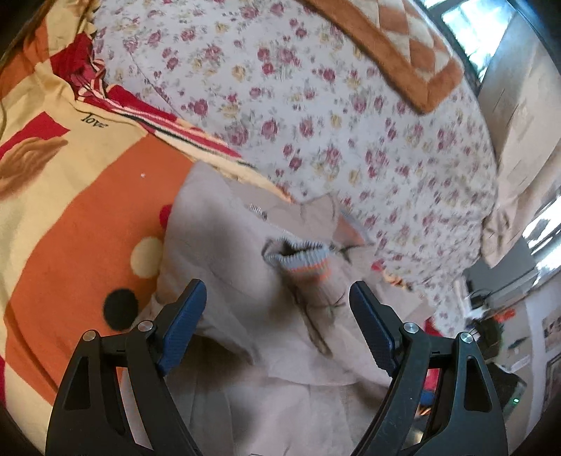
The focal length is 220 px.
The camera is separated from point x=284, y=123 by 304mm.
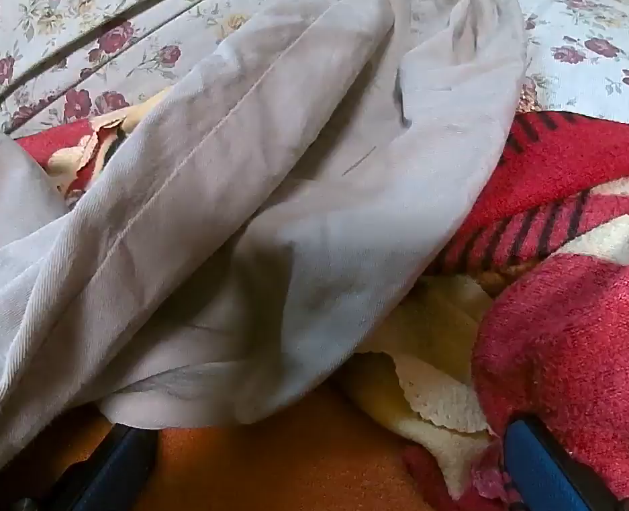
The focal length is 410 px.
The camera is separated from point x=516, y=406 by 88mm.
